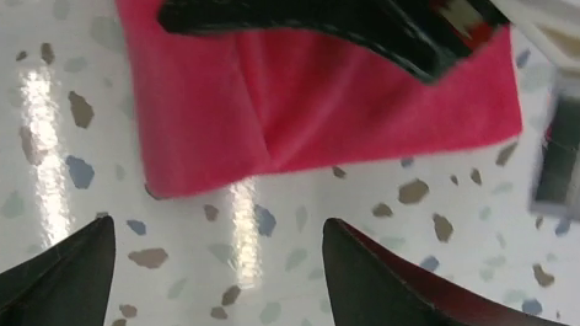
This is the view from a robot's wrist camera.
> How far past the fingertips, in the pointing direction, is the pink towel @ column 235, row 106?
approximately 8.0 centimetres
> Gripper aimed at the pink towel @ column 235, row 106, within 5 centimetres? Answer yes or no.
yes
